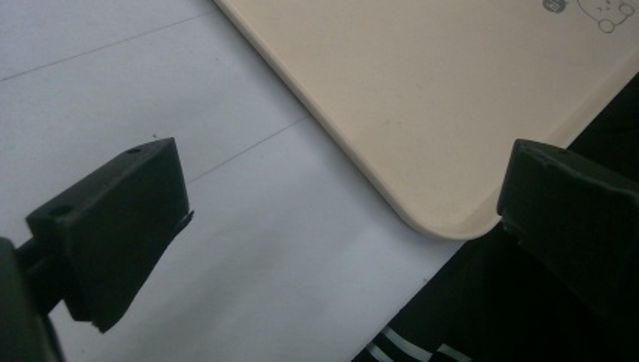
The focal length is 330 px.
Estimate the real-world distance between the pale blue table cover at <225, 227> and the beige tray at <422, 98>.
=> About 13.9 cm
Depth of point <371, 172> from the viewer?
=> About 16.7 cm
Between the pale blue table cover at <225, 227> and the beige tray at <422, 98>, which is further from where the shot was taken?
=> The beige tray
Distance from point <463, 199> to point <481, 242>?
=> About 2.4 cm
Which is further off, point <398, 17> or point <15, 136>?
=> Point <398, 17>
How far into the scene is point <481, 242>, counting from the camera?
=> About 17.4 cm
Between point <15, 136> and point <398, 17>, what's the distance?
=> About 22.9 cm
